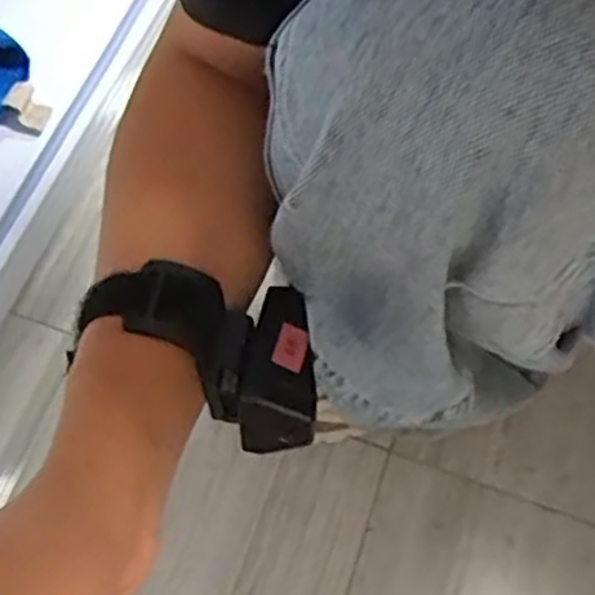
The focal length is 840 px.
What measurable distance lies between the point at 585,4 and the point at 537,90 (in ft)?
0.074

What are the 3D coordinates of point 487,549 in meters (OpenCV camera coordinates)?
(0.133, 0.181, 0.618)

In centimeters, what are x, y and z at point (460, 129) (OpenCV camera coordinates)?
(4.3, -4.6, 24.8)

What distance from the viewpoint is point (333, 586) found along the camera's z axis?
0.585 m

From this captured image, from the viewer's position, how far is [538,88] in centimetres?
23.8

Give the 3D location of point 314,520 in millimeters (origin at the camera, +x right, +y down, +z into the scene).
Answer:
(11, 161, 604)

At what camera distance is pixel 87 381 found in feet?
0.941

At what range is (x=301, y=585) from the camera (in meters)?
0.582

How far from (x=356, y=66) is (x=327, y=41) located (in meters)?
0.015

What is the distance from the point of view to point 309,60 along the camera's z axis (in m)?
0.275

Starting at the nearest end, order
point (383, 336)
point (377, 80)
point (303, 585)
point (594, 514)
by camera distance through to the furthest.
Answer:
point (377, 80) < point (383, 336) < point (303, 585) < point (594, 514)

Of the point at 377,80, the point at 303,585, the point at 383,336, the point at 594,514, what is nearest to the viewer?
the point at 377,80

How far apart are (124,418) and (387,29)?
0.147 metres

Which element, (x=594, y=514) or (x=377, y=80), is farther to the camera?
(x=594, y=514)

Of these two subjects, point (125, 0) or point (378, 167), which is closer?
point (378, 167)

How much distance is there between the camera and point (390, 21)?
25.1 centimetres

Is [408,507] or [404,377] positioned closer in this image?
[404,377]

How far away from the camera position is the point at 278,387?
32.5cm

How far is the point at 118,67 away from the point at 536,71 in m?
0.467

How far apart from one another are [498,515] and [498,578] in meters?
0.047

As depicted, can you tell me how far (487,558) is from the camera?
61.4 cm

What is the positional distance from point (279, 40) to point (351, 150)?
0.205ft

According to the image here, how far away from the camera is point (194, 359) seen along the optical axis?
0.327 metres
